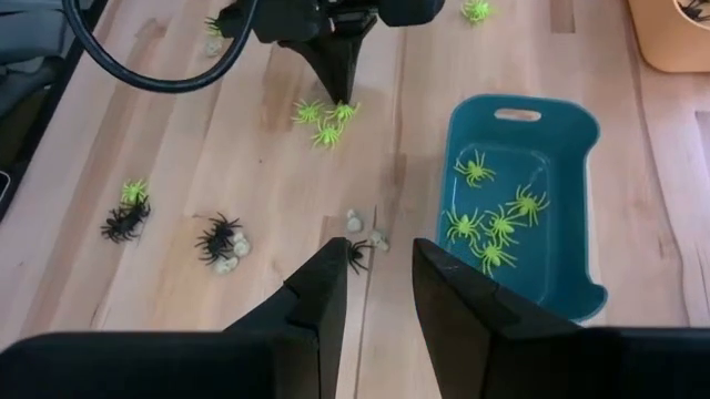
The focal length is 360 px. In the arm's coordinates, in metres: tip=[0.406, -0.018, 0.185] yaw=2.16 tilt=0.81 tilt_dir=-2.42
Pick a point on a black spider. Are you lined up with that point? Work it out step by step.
Black spider: at (215, 244)
Going straight down, the gripper lands at: (400, 323)
Error right in the picture ≈ -0.153 m
Error up in the picture ≈ 0.064 m
Picture right, in the arm's axes = (cos(yaw), sin(yaw)) = (cos(2.16), sin(2.16)) = (-0.556, 0.831)
Picture up, in the arm's axes = (-sin(yaw), cos(yaw)) = (-0.831, -0.556)
Move = error right × picture right + error up × picture up = -0.153 × (-0.556, 0.831) + 0.064 × (-0.831, -0.556) = (0.032, -0.163) m
New position = tip + move = (0.406, -0.018) + (0.032, -0.163) = (0.438, -0.181) m
Distance to move = √(0.032² + (-0.163)²) = 0.166 m
Lined up (within 0.02 m)? 0.166 ≥ 0.02, so no
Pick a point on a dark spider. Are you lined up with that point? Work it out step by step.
Dark spider: at (129, 215)
Going straight down, the gripper lands at: (400, 323)
Error right in the picture ≈ -0.243 m
Error up in the picture ≈ 0.094 m
Picture right, in the arm's axes = (cos(yaw), sin(yaw)) = (cos(2.16), sin(2.16)) = (-0.556, 0.831)
Picture up, in the arm's axes = (-sin(yaw), cos(yaw)) = (-0.831, -0.556)
Move = error right × picture right + error up × picture up = -0.243 × (-0.556, 0.831) + 0.094 × (-0.831, -0.556) = (0.057, -0.254) m
New position = tip + move = (0.406, -0.018) + (0.057, -0.254) = (0.463, -0.272) m
Distance to move = √(0.057² + (-0.254)²) = 0.260 m
Lined up (within 0.02 m)? 0.260 ≥ 0.02, so no
